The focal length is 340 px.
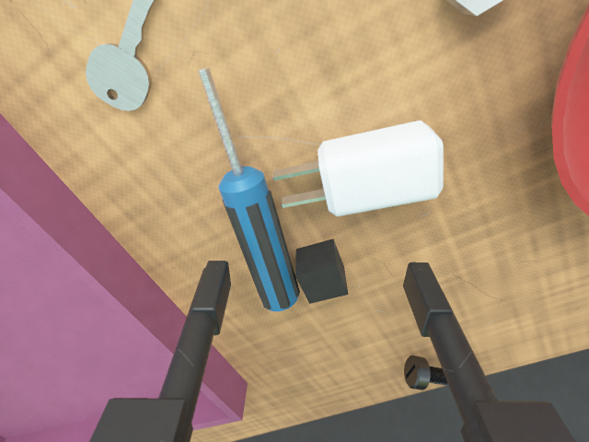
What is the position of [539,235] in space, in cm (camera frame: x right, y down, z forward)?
(11.6, 0.7, 16.2)

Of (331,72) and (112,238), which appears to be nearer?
(331,72)

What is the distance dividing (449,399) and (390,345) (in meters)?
0.409

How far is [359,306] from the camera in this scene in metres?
0.192

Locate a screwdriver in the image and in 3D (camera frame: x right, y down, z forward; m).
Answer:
[254, 217], at (-0.016, -0.001, 0.135)

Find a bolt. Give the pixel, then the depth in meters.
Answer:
(422,373), 0.202 meters

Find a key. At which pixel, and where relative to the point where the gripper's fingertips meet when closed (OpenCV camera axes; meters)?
(122, 63), offset (-0.071, -0.079, -0.030)

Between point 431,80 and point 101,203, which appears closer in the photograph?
point 431,80

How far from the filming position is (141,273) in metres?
0.177

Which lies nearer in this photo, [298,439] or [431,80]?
[431,80]

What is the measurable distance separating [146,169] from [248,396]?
0.184 m

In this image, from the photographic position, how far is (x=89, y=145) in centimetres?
14.1

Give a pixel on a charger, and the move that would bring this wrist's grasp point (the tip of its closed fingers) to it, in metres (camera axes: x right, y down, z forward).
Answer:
(374, 169), offset (0.018, -0.041, -0.031)

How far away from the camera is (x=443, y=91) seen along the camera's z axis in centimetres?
12.6

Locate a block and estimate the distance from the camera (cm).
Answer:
[320, 272], 15.2 cm

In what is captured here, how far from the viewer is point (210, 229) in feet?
0.538

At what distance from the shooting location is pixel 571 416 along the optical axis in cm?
43.6

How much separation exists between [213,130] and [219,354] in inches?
5.82

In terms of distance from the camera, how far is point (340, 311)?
195mm

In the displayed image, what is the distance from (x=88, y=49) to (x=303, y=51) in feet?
0.249

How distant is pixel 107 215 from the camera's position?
0.161 m

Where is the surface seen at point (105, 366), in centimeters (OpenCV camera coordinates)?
(-12.5, 9.6, 22.5)
